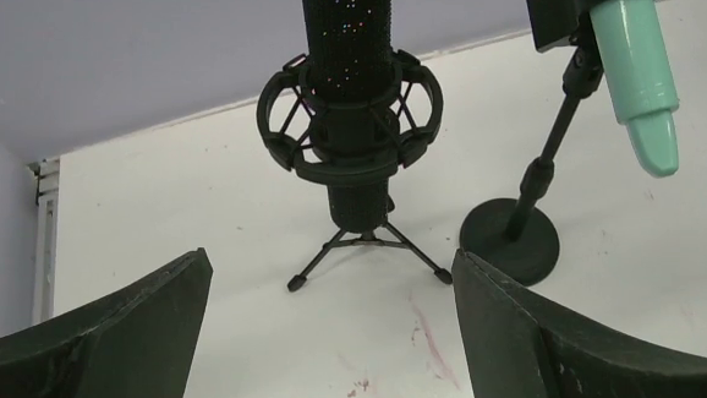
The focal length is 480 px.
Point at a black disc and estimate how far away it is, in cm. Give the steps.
Pixel: (527, 259)
Edges: (471, 212), (556, 262)
Apparent size = √((556 − 471)² + (262 − 212)²) = 99 px
Physical size ≈ 10.8 cm
Depth = focal length × physical size ÷ apparent size = 480 × 10.8 ÷ 99 = 52.4 cm
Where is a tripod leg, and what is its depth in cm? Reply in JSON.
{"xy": [440, 272], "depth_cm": 52.1}
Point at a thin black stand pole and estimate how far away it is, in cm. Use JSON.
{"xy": [507, 232], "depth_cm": 52.8}
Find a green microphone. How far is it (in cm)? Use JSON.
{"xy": [625, 23], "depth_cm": 27.1}
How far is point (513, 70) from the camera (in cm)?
70.2
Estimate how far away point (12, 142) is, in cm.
64.6
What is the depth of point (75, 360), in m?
0.08
